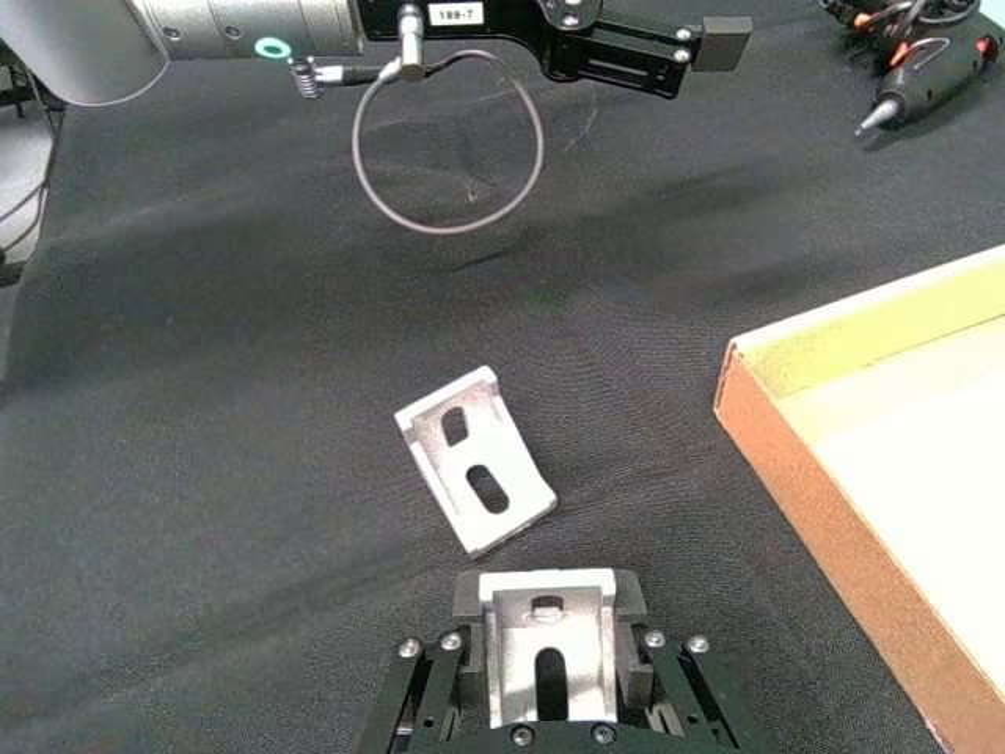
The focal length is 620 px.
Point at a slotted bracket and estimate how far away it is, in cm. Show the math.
Location: (471, 461)
Edge pixels: (440, 389), (513, 535)
Apparent size = sqrt((513 - 440)**2 + (535 - 389)**2) = 163 px
True size ~ 5.5 cm
Depth = focal length * true size / apparent size = 620 * 5.5 / 163 = 20.9 cm
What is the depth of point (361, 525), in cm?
22.2
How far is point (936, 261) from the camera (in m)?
0.28
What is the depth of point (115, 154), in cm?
39.5
